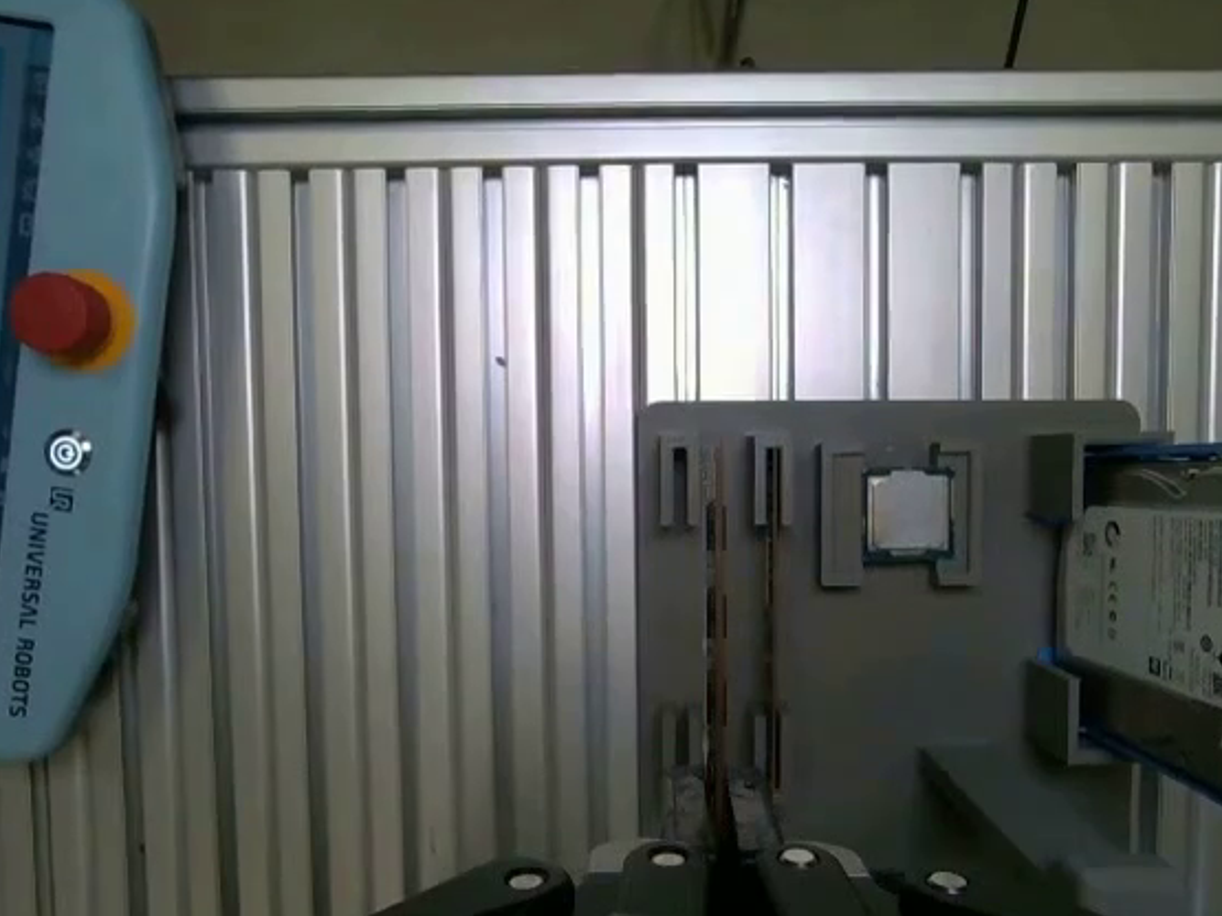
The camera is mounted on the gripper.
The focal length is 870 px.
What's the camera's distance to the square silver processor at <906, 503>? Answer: Around 34.4 centimetres
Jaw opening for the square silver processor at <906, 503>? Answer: Around 3.4 centimetres
